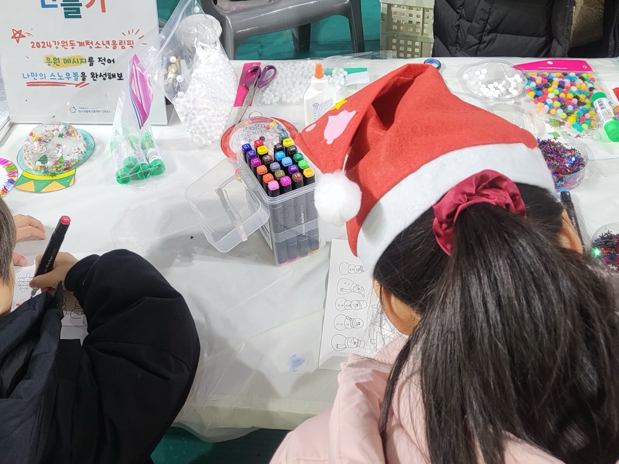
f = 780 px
Q1. distance camera the marker pen set seen at (283, 194)
[m]
A1. about 0.984 metres

Q2. Need to know if the santa hat is further from the camera than the ziplock bag of beads seen at (195, 71). Yes or no?
A2. no

Q3. I want to know how far the spot at (564, 287) is from the camera. [m]
A3. about 0.640 metres

Q4. In terms of distance from the camera, by what margin does the spot at (53, 275) exceed the spot at (360, 203)? [m]
A4. about 0.281 metres

Q5. please estimate depth for the spot at (120, 361)
[m]
A5. about 0.913 metres

